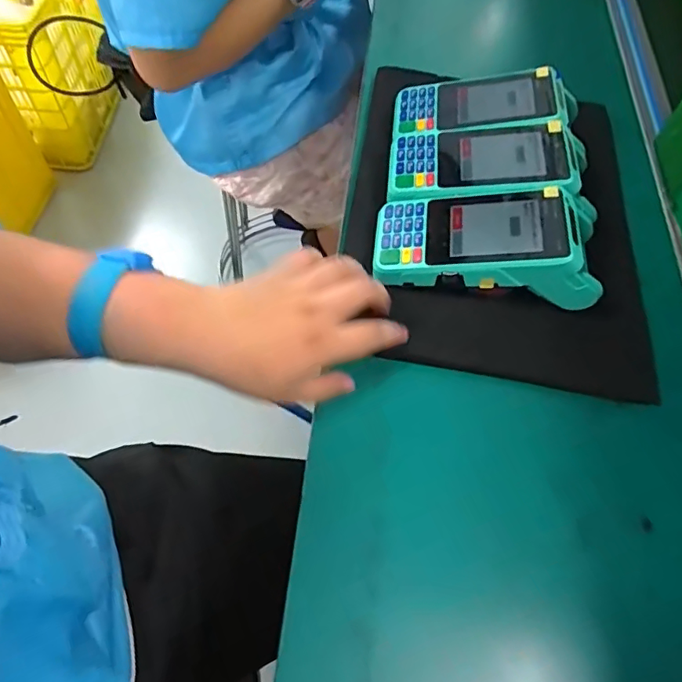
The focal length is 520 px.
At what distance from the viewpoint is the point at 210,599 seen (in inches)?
17.71

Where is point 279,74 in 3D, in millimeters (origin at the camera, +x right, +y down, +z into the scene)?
(-83, -358, 701)

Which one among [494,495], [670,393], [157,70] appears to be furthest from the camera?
[157,70]

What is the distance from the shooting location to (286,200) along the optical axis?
2.681ft

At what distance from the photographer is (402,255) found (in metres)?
0.401

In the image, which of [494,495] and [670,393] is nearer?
[494,495]

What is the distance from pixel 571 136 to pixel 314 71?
0.449 m

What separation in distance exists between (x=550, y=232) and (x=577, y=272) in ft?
0.115

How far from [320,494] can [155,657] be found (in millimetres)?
218

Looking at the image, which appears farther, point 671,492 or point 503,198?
point 503,198

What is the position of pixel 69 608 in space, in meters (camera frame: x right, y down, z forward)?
(-0.126, 0.124, 0.241)

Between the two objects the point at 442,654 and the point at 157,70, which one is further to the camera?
the point at 157,70

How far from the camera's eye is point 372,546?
1.085 ft

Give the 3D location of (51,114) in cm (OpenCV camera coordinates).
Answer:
(-78.5, -61.5, 141.4)

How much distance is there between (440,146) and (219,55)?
0.293 m

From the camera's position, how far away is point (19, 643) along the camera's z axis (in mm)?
198

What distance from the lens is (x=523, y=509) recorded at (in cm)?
33.0

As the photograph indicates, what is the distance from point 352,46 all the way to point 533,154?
50.0 cm

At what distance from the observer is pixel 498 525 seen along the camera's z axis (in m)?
0.328

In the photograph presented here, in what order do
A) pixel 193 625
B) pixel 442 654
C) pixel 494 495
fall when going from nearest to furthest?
pixel 442 654 < pixel 494 495 < pixel 193 625

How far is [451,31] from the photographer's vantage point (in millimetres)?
688

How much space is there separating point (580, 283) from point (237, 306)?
9.76 inches

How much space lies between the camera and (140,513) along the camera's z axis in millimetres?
463
